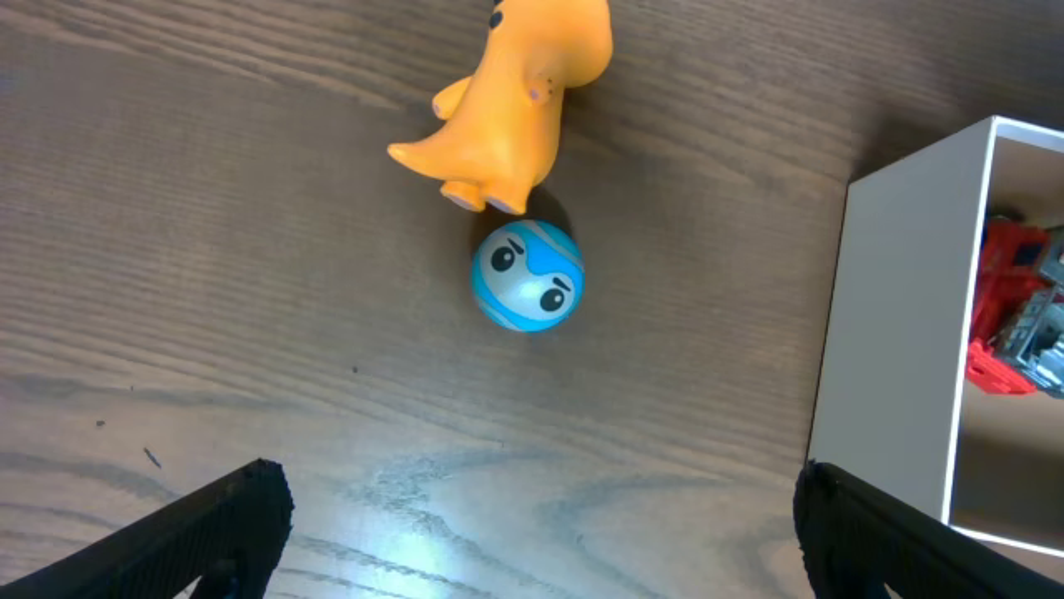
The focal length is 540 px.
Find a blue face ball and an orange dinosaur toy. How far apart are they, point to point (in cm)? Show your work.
Blue face ball: at (526, 260), depth: about 25.8 cm
Orange dinosaur toy: at (489, 152), depth: about 26.5 cm
Difference across the image: about 5.7 cm
Depth difference = 26.5 - 25.8 = 0.7 cm
Total distance = sqrt(difference across the image^2 + depth difference^2) = sqrt(5.7^2 + 0.7^2) = 5.7 cm
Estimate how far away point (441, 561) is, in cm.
29.9
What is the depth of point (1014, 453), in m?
0.331
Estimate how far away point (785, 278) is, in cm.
33.2
